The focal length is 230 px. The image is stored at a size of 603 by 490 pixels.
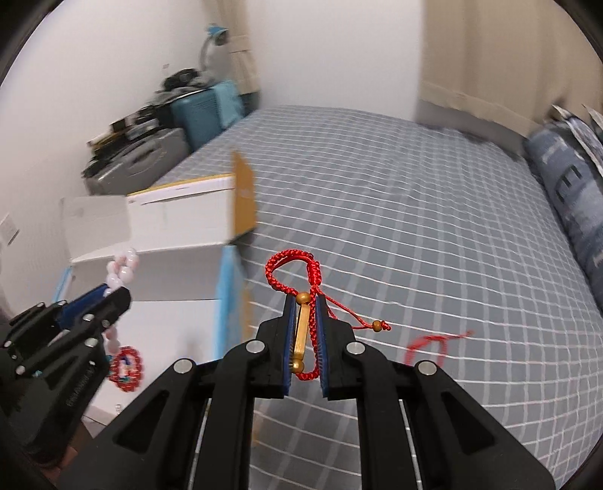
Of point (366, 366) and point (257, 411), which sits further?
point (257, 411)

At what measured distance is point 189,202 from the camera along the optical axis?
0.470 metres

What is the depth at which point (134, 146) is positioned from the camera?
2.182 feet

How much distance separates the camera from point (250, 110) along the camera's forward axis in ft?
3.715

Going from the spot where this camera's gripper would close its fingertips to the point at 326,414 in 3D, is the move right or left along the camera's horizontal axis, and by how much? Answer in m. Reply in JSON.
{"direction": "right", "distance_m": 0.022}

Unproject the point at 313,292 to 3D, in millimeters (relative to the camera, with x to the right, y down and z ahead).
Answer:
(3, 25, 122)

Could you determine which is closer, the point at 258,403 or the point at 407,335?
the point at 258,403

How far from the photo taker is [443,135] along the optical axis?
80.5cm

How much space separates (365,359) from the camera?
6.7cm

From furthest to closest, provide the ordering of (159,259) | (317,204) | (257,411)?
(317,204)
(159,259)
(257,411)

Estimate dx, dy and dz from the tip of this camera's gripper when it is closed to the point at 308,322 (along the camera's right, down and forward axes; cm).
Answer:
(0.0, 0.1, -2.0)

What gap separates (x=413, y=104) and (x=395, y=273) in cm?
90.4

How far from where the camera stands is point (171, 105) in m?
0.754

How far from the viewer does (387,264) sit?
399mm

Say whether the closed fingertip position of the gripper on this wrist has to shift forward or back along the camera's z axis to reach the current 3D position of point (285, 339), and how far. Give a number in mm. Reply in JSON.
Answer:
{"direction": "back", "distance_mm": 50}

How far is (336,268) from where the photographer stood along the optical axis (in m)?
0.395

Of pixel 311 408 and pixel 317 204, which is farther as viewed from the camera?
pixel 317 204

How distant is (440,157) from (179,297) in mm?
901

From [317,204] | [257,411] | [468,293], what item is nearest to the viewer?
[257,411]

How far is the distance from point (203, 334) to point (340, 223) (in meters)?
0.340

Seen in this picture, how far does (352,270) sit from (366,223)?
13.9cm

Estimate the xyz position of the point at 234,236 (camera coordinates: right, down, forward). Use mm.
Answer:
(-91, -11, 284)

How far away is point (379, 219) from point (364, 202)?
0.071 m

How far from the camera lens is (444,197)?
0.563 meters

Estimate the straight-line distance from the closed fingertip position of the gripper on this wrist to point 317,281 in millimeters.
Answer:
17

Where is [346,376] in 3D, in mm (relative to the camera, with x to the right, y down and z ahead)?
(12, 41, 64)

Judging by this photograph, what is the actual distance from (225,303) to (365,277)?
0.242 meters
